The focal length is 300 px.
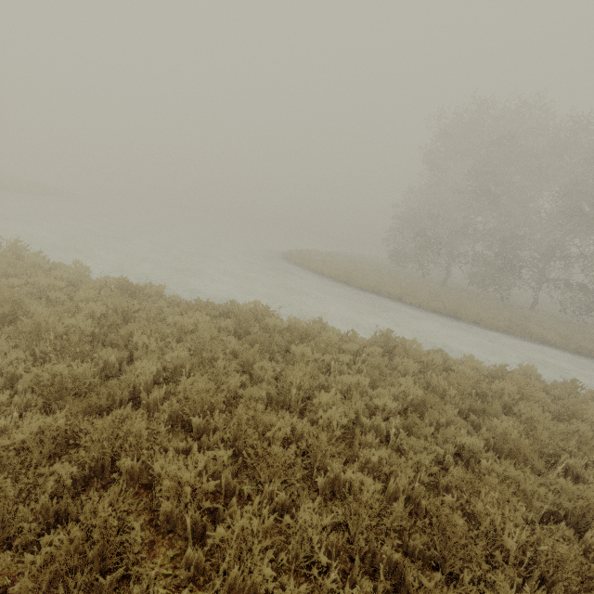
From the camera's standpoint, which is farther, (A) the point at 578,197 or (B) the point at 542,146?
(B) the point at 542,146

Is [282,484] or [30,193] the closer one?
[282,484]

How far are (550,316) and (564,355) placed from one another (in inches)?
405

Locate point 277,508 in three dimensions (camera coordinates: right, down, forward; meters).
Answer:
(-0.22, 2.43, 3.42)

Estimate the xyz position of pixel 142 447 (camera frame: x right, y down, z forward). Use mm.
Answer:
(-1814, 1770, 3486)

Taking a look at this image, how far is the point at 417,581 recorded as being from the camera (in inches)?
109

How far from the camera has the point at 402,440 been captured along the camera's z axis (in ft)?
16.5

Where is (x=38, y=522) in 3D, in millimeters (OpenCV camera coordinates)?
(-2251, 1960, 2586)

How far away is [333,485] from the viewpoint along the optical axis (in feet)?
12.9

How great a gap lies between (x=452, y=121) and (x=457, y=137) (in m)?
2.74

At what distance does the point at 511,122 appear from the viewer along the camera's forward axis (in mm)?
24812

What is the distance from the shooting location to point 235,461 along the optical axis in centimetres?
404

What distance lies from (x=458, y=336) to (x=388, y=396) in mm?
9835

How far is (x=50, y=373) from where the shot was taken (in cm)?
412

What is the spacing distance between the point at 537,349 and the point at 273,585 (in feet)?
57.1

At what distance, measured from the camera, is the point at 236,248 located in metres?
26.2

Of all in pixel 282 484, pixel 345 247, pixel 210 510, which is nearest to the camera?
pixel 210 510

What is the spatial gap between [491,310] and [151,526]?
851 inches

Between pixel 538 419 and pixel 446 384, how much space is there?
180 centimetres

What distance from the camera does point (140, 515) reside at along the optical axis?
311 centimetres

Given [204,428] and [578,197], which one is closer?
[204,428]

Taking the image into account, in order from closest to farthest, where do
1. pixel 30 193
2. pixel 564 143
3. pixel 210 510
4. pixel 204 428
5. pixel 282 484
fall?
pixel 210 510 < pixel 282 484 < pixel 204 428 < pixel 564 143 < pixel 30 193
